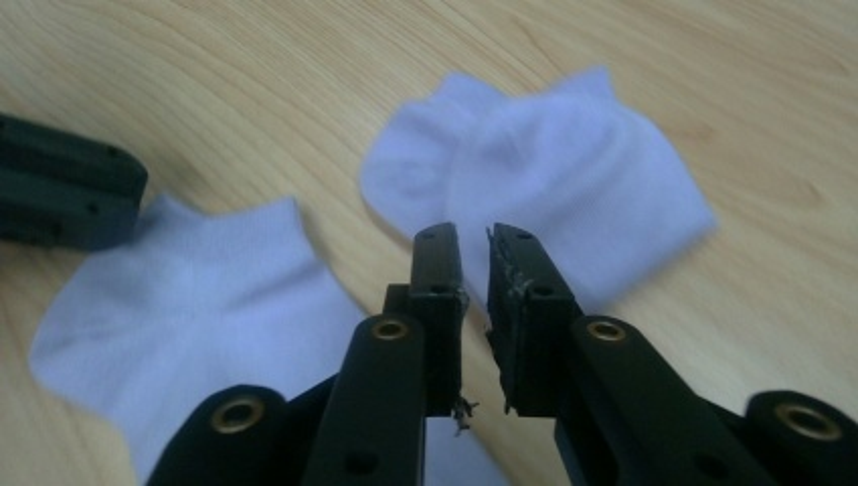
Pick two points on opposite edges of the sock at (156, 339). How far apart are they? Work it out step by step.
Physical span ≈ 9.0 cm
Edges: (64, 396), (310, 247)
Span in the image = √((310 - 64)² + (396 - 247)²) = 288 px
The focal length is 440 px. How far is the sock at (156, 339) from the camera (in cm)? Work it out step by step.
Depth = focal length · physical span / span in the image = 440 · 9.0 / 288 = 13.8 cm
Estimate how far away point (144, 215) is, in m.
0.163
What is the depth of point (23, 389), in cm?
14.7
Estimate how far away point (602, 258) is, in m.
0.135
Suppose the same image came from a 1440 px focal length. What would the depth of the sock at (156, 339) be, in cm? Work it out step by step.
Depth = focal length · physical span / span in the image = 1440 · 9.0 / 288 = 45.0 cm
